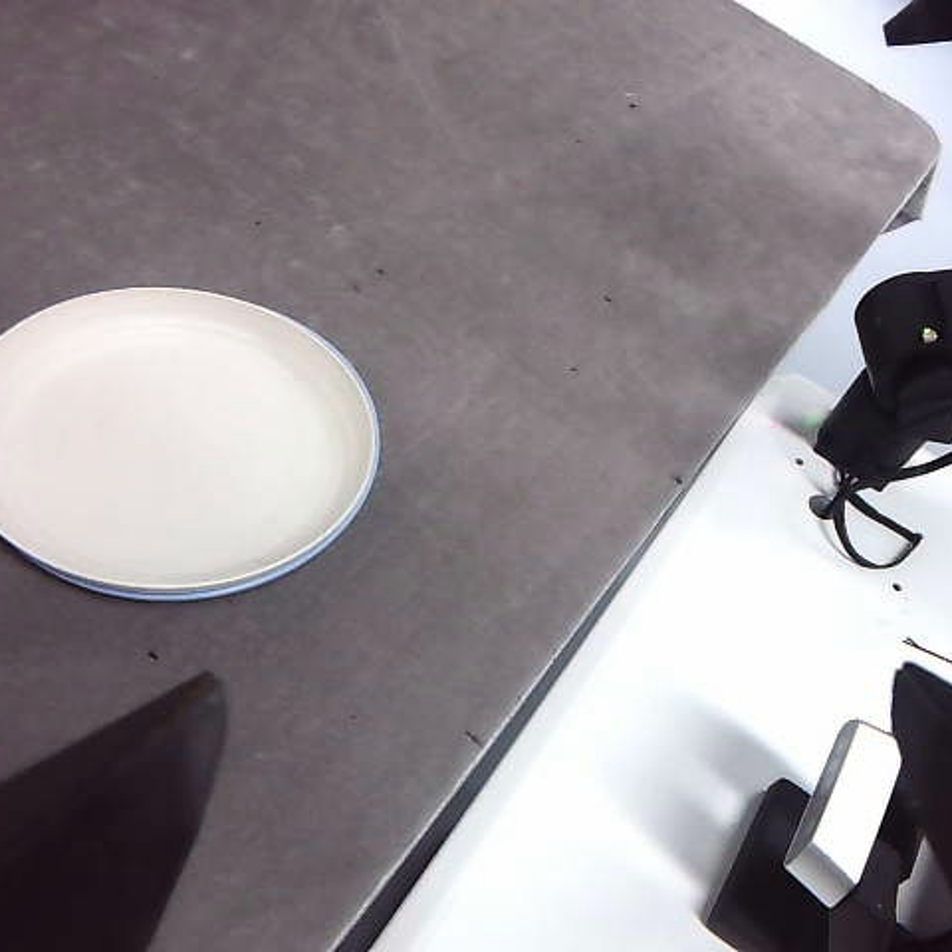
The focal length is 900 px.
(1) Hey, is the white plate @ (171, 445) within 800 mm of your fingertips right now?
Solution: Yes
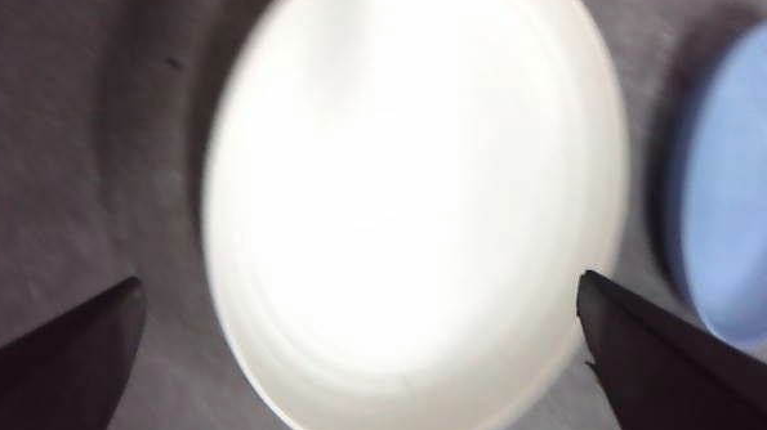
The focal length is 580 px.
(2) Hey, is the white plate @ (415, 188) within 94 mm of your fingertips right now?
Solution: No
